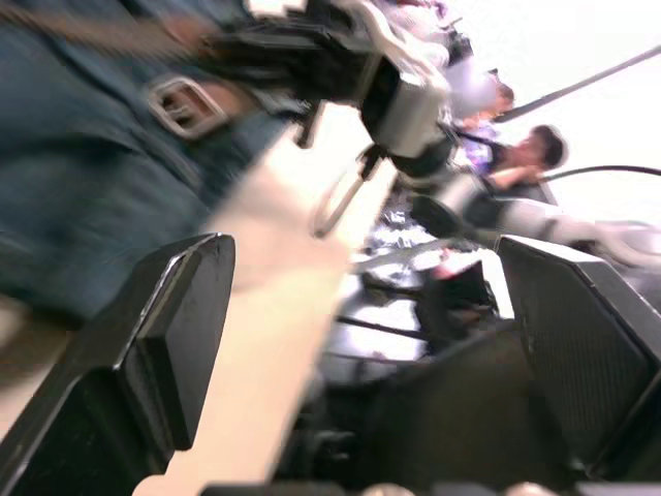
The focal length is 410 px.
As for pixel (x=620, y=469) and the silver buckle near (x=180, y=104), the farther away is the silver buckle near (x=180, y=104).
